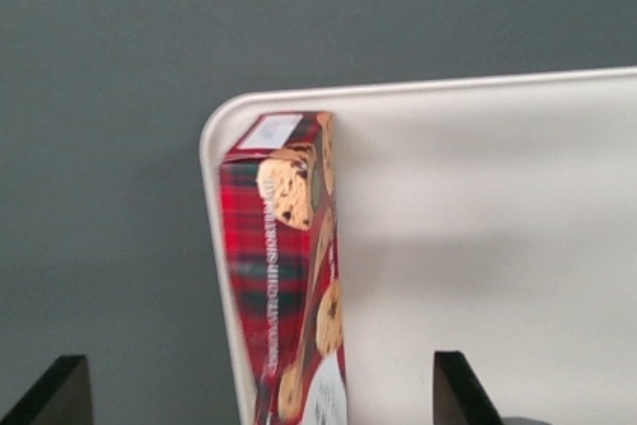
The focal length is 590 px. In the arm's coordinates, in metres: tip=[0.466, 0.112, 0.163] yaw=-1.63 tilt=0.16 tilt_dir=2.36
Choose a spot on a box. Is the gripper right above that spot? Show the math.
Box: pixel (283, 282)
Going straight down, the gripper lands at: (257, 356)
Gap right in the image ≈ 0.009 m
Gap up in the image ≈ 0.026 m
Image right, in the arm's axes = (cos(yaw), sin(yaw)) = (cos(-1.63), sin(-1.63)) = (-0.059, -0.998)
Image up, in the arm's axes = (-sin(yaw), cos(yaw)) = (0.998, -0.059)
Move = gap right × image right + gap up × image up = 0.009 × (-0.059, -0.998) + 0.026 × (0.998, -0.059) = (0.025, -0.011) m
Goal = tip + move = (0.466, 0.112) + (0.025, -0.011) = (0.491, 0.101) m
Distance to move = √(0.025² + (-0.011)²) = 0.027 m
Lined up (within 0.02 m)? 0.027 ≥ 0.02, so no
